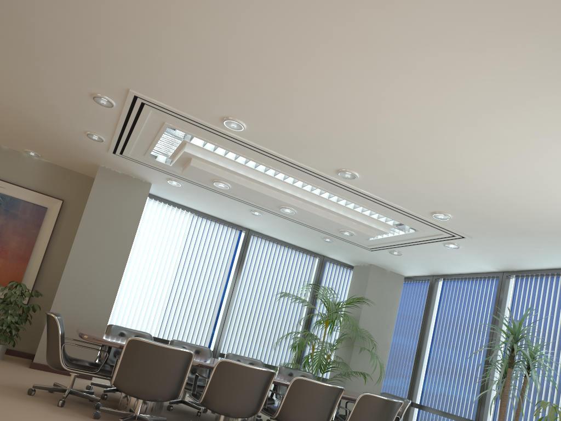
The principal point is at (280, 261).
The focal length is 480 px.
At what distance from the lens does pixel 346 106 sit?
385 cm

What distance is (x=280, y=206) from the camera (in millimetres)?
6330

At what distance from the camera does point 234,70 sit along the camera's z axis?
376cm

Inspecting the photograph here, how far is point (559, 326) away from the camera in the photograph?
6387 millimetres

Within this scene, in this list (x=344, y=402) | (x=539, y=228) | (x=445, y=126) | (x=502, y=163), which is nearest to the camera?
(x=445, y=126)

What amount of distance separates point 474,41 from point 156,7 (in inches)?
80.8

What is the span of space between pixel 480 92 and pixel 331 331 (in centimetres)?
631

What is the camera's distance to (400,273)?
927 cm

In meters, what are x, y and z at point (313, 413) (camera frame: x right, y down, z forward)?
(0.35, 1.59, 5.08)

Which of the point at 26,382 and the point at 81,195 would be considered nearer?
the point at 26,382

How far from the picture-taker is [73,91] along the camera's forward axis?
4.88 metres

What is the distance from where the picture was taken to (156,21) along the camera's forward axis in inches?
133

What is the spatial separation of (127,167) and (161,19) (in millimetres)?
3863

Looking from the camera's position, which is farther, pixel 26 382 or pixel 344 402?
pixel 344 402

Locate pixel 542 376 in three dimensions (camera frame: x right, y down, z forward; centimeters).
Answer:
(350, 153, 646)

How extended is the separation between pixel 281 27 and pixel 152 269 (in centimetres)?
574

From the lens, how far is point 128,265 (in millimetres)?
7959

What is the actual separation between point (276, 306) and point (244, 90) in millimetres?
5538

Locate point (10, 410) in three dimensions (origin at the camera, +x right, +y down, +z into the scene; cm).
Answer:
(-233, 128, 416)

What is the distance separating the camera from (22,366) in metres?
6.60

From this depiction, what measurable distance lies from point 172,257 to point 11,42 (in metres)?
4.50

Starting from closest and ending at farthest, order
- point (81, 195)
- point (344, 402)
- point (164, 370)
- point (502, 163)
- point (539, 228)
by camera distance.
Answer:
point (502, 163) → point (164, 370) → point (539, 228) → point (81, 195) → point (344, 402)

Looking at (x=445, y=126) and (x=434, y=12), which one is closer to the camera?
(x=434, y=12)
